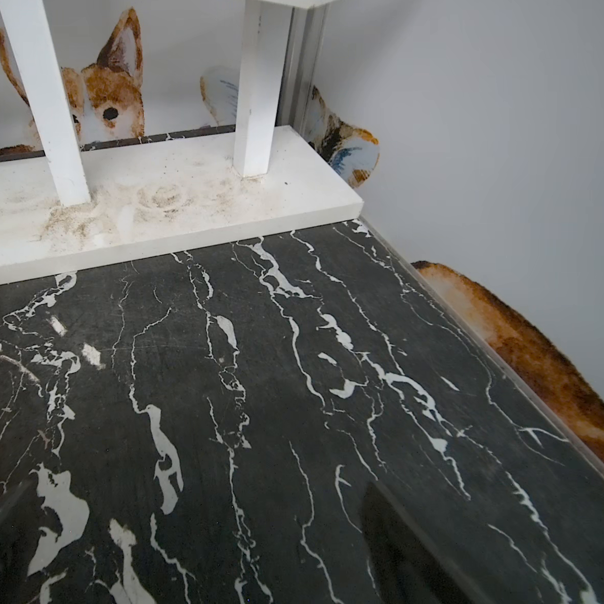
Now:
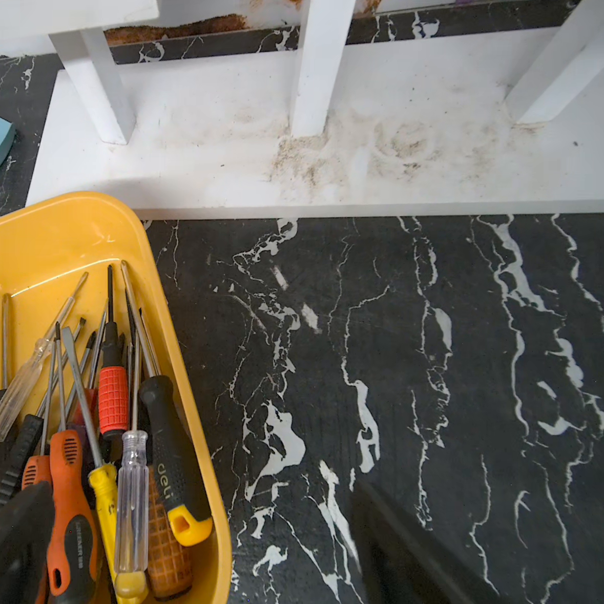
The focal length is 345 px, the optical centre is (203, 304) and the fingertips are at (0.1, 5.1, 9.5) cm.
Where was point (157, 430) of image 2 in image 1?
out of view
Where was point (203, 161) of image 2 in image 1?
out of view
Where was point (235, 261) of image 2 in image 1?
[5, 321]
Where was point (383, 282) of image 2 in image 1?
[165, 305]
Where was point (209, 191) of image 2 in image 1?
out of view
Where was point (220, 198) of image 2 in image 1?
out of view
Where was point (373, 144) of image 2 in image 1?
[137, 202]
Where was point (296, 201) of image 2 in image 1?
[66, 251]
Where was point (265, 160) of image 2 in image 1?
[36, 225]
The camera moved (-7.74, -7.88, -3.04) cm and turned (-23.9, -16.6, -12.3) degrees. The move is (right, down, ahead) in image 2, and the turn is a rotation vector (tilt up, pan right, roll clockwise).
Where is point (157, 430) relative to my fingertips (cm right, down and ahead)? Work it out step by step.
Match in image 1: out of view, so can't triangulate
Depth ≈ 20.3 cm
Right of the camera ≈ -2.7 cm
Down from the camera ≈ 6.9 cm
From the fingertips = (right, down, depth) - fingertips = (-2.7, 6.9, 20.3) - (0.1, 5.1, 9.5) = (-2.8, 1.8, 10.8) cm
If I closed now, would that point be between the fingertips? no
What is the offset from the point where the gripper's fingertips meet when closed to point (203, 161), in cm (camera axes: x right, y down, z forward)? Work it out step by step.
Match in image 1: out of view, so can't triangulate
Depth ≈ 28.3 cm
Right of the camera ≈ 0.0 cm
Down from the camera ≈ -11.0 cm
From the fingertips = (right, down, depth) - fingertips = (0.0, -11.0, 28.3) - (0.1, 5.1, 9.5) = (-0.1, -16.1, 18.8) cm
If I closed now, would that point be between the fingertips? no
